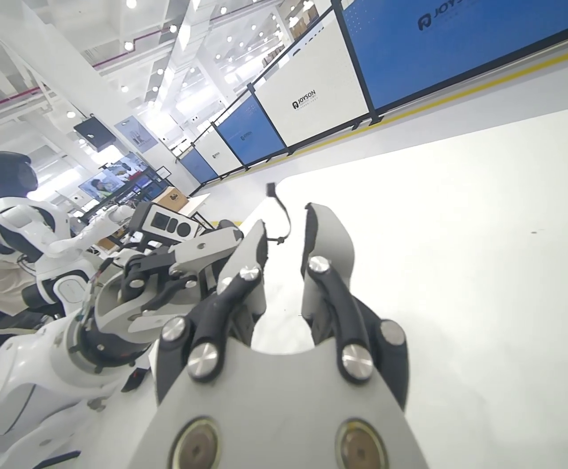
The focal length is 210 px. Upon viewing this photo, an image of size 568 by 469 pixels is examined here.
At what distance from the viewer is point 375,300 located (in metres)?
0.227

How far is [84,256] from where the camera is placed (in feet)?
4.075

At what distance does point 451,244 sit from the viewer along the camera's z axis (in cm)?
22.5

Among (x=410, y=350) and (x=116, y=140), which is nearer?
(x=410, y=350)

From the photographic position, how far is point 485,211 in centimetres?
23.1

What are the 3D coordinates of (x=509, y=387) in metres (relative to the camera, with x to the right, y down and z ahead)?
(0.151, 0.112, 0.134)

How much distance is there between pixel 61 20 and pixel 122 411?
22.805 ft

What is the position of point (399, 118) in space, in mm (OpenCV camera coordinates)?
(1070, -996, 1904)

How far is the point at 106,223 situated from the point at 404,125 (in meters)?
2.323

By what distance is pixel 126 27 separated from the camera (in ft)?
14.471

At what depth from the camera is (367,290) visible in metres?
0.242

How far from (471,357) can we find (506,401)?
0.028 meters

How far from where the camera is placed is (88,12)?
4099 millimetres

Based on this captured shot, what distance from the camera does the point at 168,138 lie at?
508.3 centimetres

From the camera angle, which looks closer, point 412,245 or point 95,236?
point 412,245

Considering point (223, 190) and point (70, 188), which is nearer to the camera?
point (223, 190)

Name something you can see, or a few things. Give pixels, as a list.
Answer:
- zip tie (284, 209)

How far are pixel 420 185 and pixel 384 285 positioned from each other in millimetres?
182
